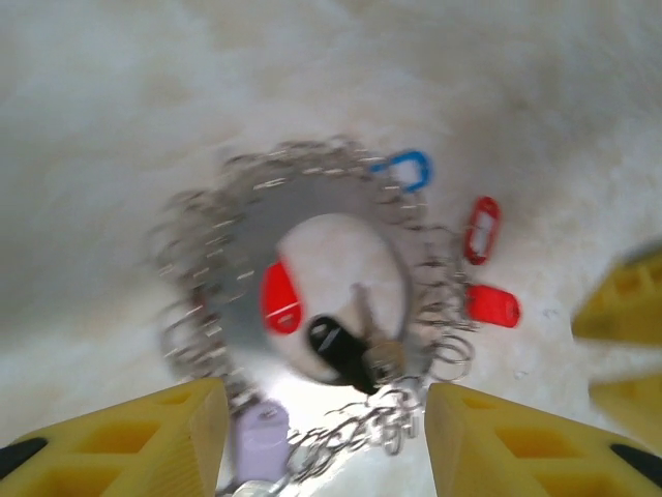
Q: Does a push to the left in the image carry the blue plastic tag at pixel (403, 167) away from or toward the lilac tag at pixel (259, 440)?
A. away from
B. toward
A: B. toward
Q: If a hook dragged the red outlined tag at pixel (481, 228) horizontally until it lined up with the picture's centre, would it move left or right?
A. right
B. left
A: B. left
Q: If the gripper swept sideways toward the red outlined tag at pixel (481, 228), which of its sides, right or left, would the gripper reach first, as seen from the camera?
A. right
B. left
A: B. left
Q: If a tool sweeps the solid red tag at pixel (490, 305) leftward in the camera image, does the solid red tag at pixel (490, 305) get closer to the lilac tag at pixel (259, 440)?
A. yes
B. no
A: A. yes
